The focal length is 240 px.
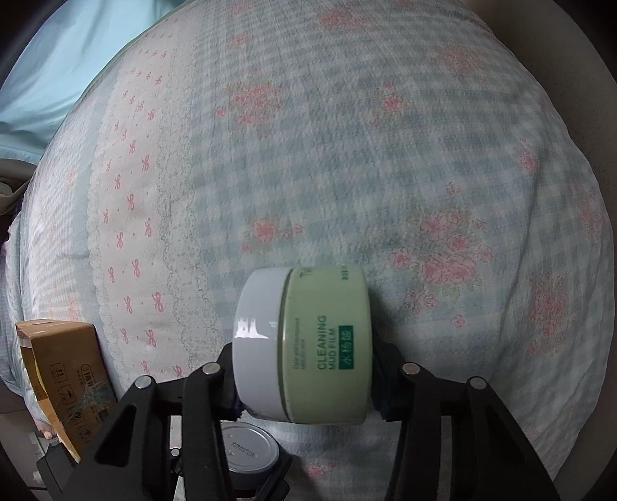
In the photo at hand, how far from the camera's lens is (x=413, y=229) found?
111mm

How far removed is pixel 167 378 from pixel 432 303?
0.21 metres

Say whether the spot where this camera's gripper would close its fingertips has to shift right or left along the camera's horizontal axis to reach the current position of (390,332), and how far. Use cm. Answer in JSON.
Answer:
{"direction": "right", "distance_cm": 4.2}

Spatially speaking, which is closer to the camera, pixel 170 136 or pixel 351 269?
pixel 351 269

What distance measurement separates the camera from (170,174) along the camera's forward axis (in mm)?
152

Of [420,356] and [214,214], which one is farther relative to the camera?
[214,214]

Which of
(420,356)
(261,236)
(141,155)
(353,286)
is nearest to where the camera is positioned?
(353,286)

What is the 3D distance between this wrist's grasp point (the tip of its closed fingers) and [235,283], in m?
0.05

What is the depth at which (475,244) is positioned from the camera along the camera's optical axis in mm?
100

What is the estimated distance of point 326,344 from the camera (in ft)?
0.24

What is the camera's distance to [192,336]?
0.490 feet

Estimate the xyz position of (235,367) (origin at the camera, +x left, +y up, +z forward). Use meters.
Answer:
(0.026, -0.036, 0.074)

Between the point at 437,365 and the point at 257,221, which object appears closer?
the point at 437,365

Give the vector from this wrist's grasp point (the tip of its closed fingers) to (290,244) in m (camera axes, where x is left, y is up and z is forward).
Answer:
(0.011, 0.047, 0.000)

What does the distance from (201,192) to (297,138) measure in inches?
2.90

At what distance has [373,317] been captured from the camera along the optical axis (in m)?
0.12

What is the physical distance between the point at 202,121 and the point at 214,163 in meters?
0.05

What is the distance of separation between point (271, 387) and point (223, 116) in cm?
17.1

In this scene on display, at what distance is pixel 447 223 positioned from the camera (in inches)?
4.13

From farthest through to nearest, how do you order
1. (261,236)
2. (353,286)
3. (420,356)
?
(261,236), (420,356), (353,286)

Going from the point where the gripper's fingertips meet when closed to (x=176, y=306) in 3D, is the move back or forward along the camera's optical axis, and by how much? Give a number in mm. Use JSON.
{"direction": "forward", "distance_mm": 23}

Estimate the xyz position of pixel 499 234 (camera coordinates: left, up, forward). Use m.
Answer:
(-0.102, 0.015, 0.096)

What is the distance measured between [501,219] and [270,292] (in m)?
0.12

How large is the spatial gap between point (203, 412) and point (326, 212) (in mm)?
107

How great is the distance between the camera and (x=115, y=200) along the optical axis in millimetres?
170

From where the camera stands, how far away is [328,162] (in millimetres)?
123

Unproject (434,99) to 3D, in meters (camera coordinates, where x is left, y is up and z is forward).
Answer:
(-0.078, 0.103, 0.106)
